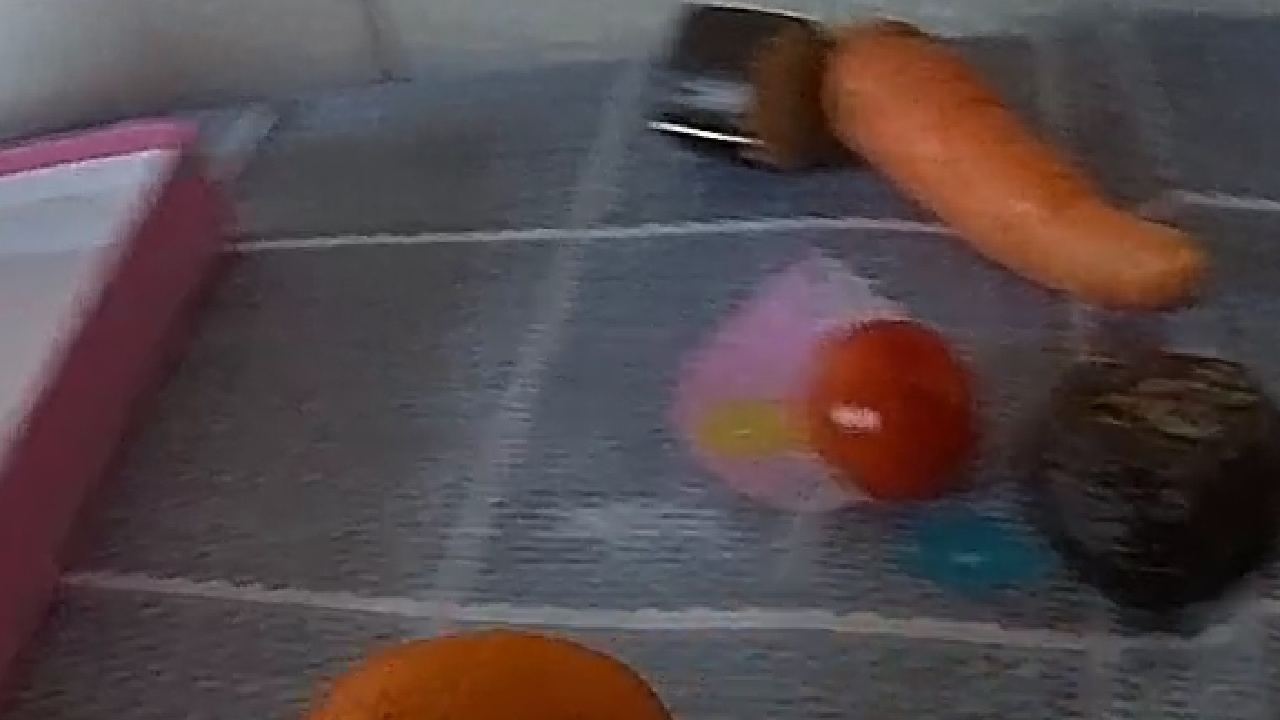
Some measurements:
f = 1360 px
Q: Is less or more of the carrot found on the photo's right half than on its left half?
A: More
Q: Turned upside down by a half turn, would the image show the tomato at 885,385 in its left half?
A: Yes
Q: Rejecting the object shown higher in the frame, which of the tomato at 885,385 or the carrot would be chosen?
A: The tomato
Q: Working up from the photo's lower edge, would the tomato at 885,385 be met later than the carrot?
A: No
